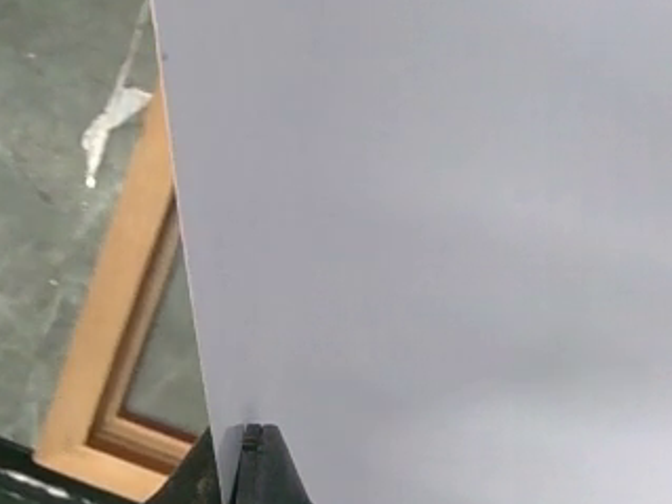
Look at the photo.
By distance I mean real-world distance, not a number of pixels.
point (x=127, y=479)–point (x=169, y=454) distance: 0.017 m.
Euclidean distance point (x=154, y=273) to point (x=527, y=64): 0.128 m.
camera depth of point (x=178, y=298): 0.297 m.
